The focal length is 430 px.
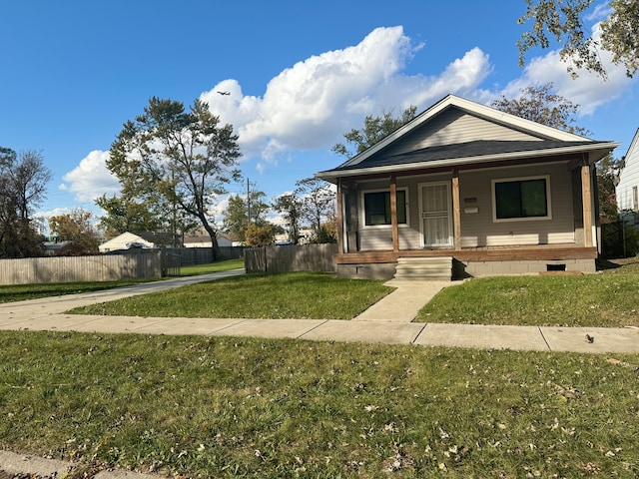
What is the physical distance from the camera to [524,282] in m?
8.93

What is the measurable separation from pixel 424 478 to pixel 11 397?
3.99 meters

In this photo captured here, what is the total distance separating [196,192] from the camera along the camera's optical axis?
40.6 metres

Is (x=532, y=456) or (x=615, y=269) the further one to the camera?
(x=615, y=269)

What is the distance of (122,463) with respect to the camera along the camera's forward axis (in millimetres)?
2939

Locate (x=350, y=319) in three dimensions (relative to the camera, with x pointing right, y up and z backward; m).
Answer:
(0.53, -1.36, -7.32)

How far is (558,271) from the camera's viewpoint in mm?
11141

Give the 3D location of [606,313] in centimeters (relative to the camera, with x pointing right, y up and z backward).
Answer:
(429, -111, -644)

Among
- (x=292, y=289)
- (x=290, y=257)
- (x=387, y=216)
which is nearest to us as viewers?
(x=292, y=289)

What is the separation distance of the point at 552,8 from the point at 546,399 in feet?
35.6

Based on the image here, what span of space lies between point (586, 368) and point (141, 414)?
4149 mm

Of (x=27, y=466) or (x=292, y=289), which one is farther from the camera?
(x=292, y=289)

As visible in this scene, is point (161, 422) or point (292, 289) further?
point (292, 289)

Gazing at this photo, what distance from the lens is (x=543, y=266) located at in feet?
38.0

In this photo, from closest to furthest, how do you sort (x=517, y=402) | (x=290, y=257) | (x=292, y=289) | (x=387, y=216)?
(x=517, y=402), (x=292, y=289), (x=387, y=216), (x=290, y=257)

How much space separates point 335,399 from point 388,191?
37.8 ft

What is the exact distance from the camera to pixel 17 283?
21984mm

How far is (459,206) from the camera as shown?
1371 centimetres

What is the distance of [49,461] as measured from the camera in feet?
9.98

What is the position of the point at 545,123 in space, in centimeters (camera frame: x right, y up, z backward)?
(1513, 778, -2886)

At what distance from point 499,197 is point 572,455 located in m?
12.1

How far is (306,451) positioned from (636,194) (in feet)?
74.4

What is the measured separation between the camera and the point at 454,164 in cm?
1214
